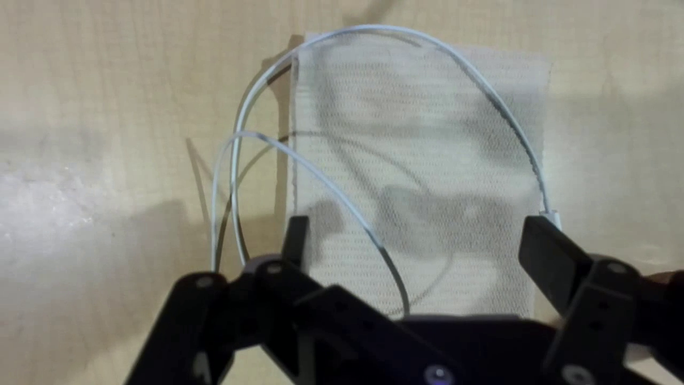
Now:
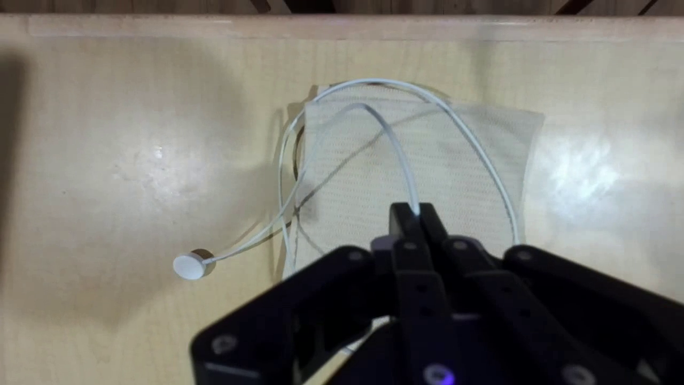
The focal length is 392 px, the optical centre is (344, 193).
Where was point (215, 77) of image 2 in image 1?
[156, 29]
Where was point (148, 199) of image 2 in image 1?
[68, 206]
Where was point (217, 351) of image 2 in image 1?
on the gripper
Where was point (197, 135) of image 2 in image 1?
[137, 109]
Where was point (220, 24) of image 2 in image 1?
out of view
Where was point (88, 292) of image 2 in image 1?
out of view
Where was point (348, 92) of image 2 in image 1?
[341, 41]
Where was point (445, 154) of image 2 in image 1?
[461, 108]
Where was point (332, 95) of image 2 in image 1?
[321, 45]
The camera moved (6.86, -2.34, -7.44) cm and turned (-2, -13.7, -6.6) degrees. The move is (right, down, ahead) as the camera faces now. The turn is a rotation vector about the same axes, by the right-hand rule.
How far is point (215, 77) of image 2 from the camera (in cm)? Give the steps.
Same point in image 1: (156, 29)
Lens distortion: small
Without the rotation = (156, 29) rotated by (2, 13.7, 6.6) degrees = (278, 11)
Parallax in y = 11 - 77 = -66 px
Pixels from centre = 11 - 193 = -182 px
Depth = (focal length · move down - pixels from centre · move ahead) / parallax = (392 · (-2.34) - (-182) · (-7.44)) / (-66) = (-917.28 - 1354.08) / (-66) = -2271.36 / (-66) = 34.4 cm
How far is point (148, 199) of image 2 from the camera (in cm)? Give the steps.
Same point in image 1: (68, 206)
Lens distortion: small
Without the rotation = (68, 206) rotated by (2, 13.7, 6.6) degrees = (191, 169)
Parallax in x = 191 - 148 = 43 px
Pixels from centre = 191 - 344 = -153 px
Depth = (focal length · move right - pixels from centre · move ahead) / parallax = (392 · 6.86 - (-153) · (-7.44)) / 43 = (2689.12 - 1138.32) / 43 = 1550.8 / 43 = 36.1 cm
